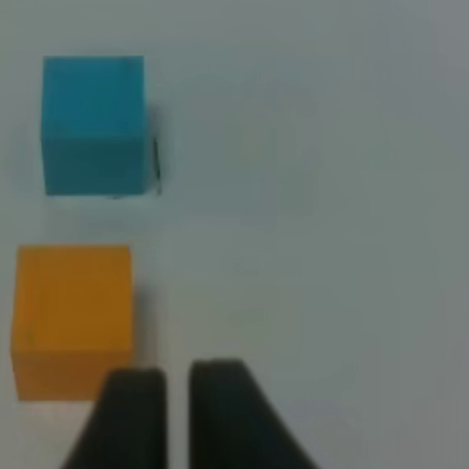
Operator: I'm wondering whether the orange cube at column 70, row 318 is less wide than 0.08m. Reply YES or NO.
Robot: YES
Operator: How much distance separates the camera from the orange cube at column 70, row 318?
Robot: 0.366m
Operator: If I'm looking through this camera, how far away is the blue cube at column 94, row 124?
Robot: 0.417m
